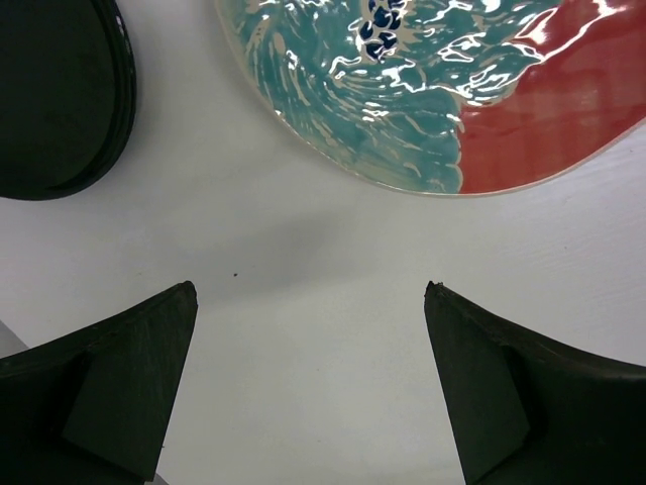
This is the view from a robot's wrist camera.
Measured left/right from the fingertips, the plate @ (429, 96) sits 2.2 inches to the right.
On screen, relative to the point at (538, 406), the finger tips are higher.
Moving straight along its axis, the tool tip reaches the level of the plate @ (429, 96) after 3.6 inches.
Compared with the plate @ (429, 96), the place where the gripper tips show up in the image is lower.
